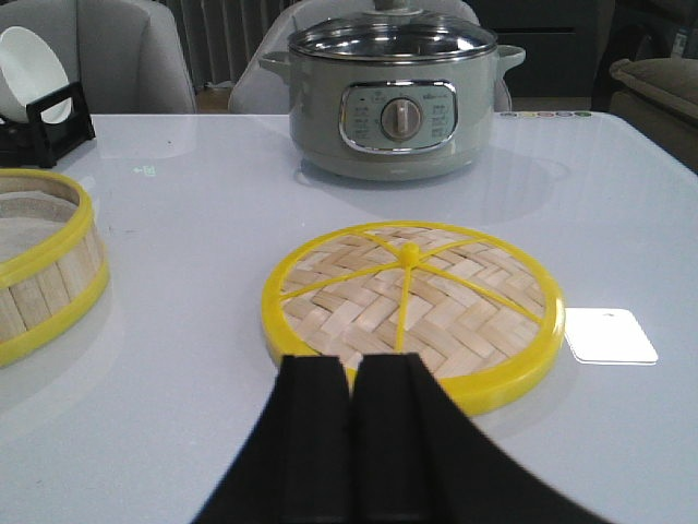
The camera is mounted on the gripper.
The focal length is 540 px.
Q1. The knob stays put while the woven lid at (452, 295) is moved to it. Is that move closer to the camera or farther from the camera?
A1. Farther

Q2. Quick check: is the knob less than 2.6 inches wide? Return a boolean.
A2. True

Q3. With the woven lid as the fixed target, is the black rack at (35, 142) moved down or up in the image?
A3. Down

Q4. Which horizontal direction should the black rack at (35, 142) be moved so that it is in the centre of the image, not off to one side?
A4. Right

Q5. In the photo, is the black rack at (35, 142) further right or further left than the knob?
A5. Left

Q6. Seen from the camera, does the woven lid have to move closer or farther to get over to the black rack at (35, 142)?
A6. Farther

